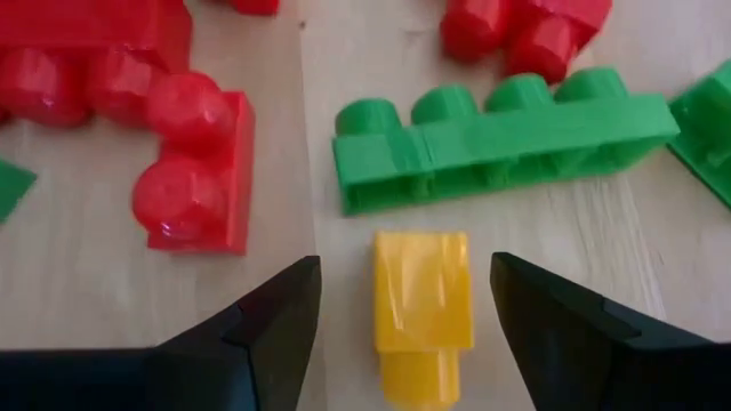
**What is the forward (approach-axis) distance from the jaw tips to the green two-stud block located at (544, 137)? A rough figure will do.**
Something like 4 cm.

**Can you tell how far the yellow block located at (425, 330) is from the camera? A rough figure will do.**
The camera is 11 cm from the yellow block located at (425, 330).

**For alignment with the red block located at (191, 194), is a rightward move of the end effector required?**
No.

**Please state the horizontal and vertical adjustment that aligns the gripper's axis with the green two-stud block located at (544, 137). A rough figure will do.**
Go 5 cm to the right and 3 cm up.

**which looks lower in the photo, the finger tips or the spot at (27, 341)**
In the photo, the spot at (27, 341) appears lower than the finger tips.

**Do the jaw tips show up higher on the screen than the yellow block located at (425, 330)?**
Yes.

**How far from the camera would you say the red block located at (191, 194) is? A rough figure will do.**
11 cm or so.

